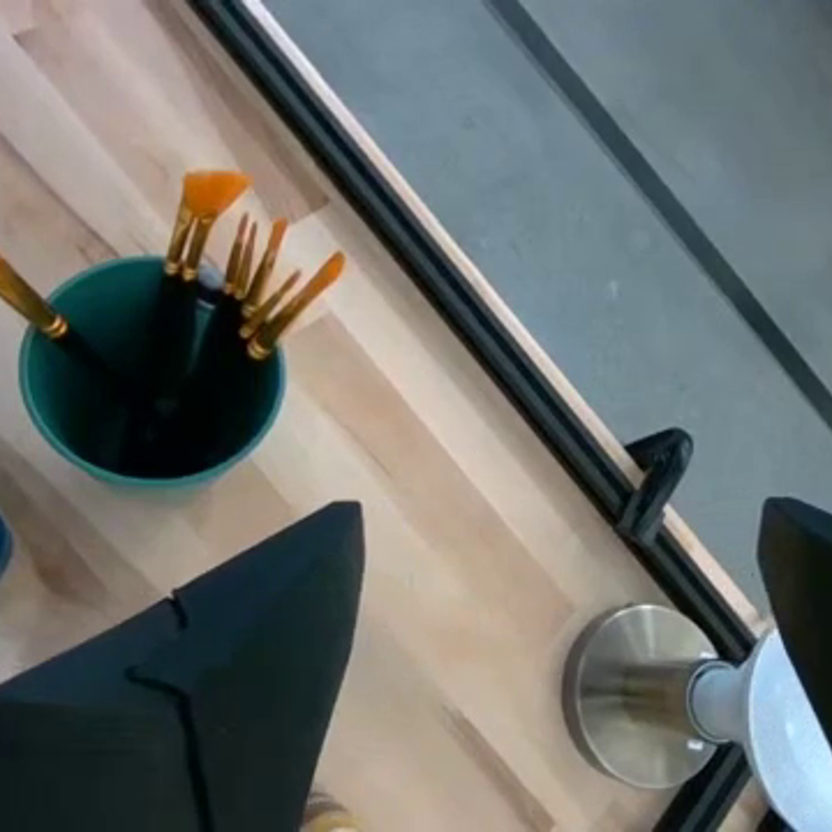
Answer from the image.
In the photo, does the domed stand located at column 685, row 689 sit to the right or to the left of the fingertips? right
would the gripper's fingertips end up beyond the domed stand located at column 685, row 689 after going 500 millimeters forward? yes
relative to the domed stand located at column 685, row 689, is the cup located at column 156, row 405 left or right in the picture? left
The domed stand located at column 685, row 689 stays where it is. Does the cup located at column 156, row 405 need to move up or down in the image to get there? down
